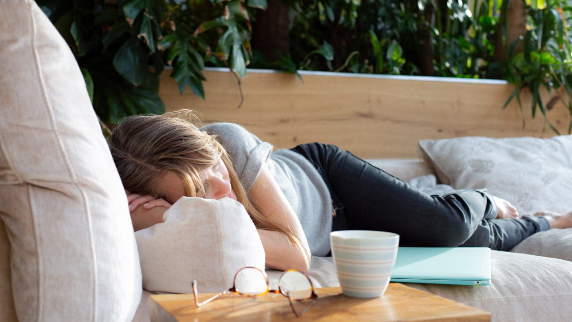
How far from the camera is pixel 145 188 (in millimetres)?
1077

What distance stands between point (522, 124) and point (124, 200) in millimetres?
2495

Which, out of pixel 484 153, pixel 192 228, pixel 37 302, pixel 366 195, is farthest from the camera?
pixel 484 153

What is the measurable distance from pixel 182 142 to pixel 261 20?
162cm

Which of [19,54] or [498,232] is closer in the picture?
[19,54]

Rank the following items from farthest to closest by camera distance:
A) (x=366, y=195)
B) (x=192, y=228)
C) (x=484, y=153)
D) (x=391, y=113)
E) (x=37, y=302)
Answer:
(x=391, y=113), (x=484, y=153), (x=366, y=195), (x=192, y=228), (x=37, y=302)

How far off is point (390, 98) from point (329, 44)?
38 centimetres

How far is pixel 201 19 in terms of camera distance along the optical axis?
2.26 m

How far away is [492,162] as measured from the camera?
6.86 ft

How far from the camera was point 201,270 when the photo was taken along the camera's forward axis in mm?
823

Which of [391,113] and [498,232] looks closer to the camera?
[498,232]

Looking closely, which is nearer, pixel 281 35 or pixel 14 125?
pixel 14 125

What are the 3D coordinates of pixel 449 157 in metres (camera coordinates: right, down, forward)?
(0.65, -0.01, 2.16)

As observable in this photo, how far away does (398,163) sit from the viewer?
2.26 m

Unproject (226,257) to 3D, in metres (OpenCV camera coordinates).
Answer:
(-0.09, 0.15, 0.82)

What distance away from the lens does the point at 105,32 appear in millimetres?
1956

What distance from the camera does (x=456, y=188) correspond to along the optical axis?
207 centimetres

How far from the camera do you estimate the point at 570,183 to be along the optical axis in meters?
2.03

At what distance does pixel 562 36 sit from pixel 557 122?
0.44 meters

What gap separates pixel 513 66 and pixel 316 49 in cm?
100

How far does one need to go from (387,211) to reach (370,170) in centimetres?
14

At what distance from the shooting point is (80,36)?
1.79 meters

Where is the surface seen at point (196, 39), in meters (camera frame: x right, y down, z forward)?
(-0.34, -0.46, 2.05)
